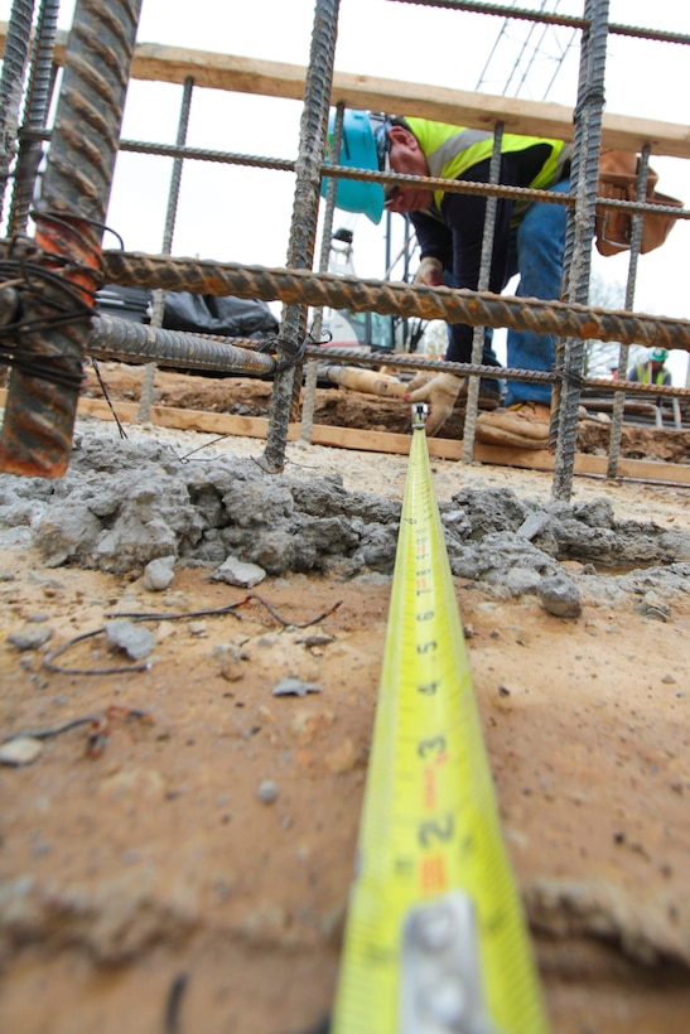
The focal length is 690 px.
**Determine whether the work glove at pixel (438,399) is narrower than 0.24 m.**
Yes

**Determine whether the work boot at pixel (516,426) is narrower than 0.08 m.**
No

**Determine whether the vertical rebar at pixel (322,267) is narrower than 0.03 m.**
Yes

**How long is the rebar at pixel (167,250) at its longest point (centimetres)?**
It measures roughly 81.6 cm.

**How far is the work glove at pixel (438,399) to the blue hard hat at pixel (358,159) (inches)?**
Roughly 26.4 in.

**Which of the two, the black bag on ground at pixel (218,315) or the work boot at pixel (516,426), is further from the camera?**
I think the black bag on ground.

